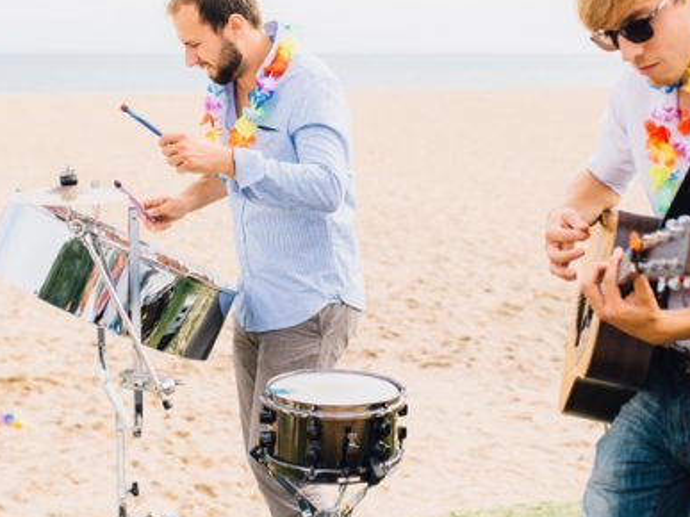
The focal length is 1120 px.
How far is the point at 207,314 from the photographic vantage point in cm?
304

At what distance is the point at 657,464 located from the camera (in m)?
2.19

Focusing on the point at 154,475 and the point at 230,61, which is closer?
the point at 230,61

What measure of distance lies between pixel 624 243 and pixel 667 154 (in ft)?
0.69

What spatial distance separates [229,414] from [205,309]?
11.6ft

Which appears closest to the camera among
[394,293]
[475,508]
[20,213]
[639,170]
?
[639,170]

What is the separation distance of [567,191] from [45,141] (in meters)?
19.3

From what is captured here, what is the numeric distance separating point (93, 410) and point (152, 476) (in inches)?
46.0

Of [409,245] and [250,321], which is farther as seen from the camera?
[409,245]

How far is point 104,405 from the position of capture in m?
6.60

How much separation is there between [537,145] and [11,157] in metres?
9.25

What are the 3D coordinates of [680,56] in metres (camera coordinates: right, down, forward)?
(0.61, -0.37, 2.01)

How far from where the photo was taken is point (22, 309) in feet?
27.9

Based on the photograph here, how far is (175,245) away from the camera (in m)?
10.4

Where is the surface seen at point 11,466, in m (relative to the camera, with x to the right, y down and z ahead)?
(-1.65, 1.02, 5.65)

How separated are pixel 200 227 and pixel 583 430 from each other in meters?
5.96

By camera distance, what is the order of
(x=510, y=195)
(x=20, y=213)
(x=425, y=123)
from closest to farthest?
(x=20, y=213) → (x=510, y=195) → (x=425, y=123)

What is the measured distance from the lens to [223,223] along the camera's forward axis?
11.7 metres

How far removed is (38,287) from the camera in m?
2.89

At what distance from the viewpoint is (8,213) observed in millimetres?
2991

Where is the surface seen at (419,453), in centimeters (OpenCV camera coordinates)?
(40, 103, 598)

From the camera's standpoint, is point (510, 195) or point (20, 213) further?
point (510, 195)

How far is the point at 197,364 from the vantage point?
7.32m
